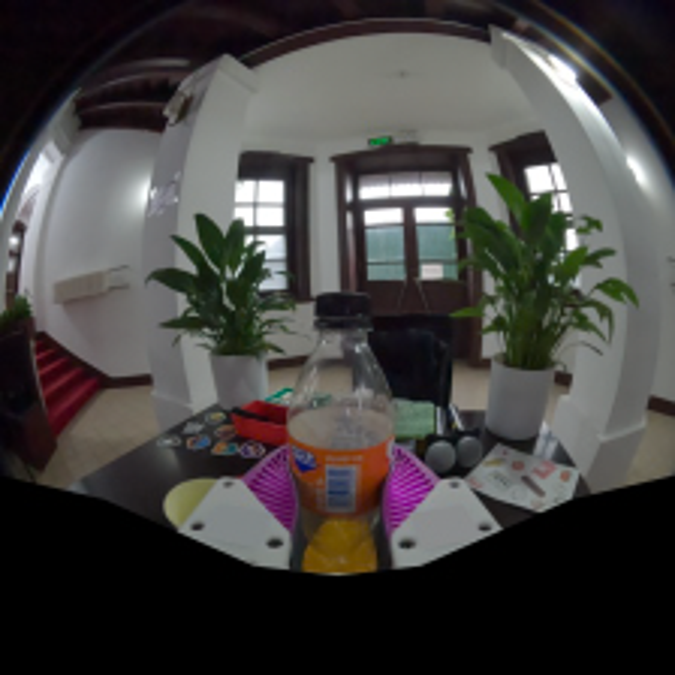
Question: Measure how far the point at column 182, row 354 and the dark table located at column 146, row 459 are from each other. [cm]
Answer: 93.8 cm.

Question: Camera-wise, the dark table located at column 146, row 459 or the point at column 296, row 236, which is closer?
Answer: The dark table located at column 146, row 459.

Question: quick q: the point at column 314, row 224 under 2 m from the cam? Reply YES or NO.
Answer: NO.

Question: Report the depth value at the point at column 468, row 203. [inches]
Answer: 112.3 in.

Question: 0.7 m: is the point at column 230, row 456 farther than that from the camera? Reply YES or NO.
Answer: NO.

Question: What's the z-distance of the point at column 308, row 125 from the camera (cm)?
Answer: 279.1 cm.

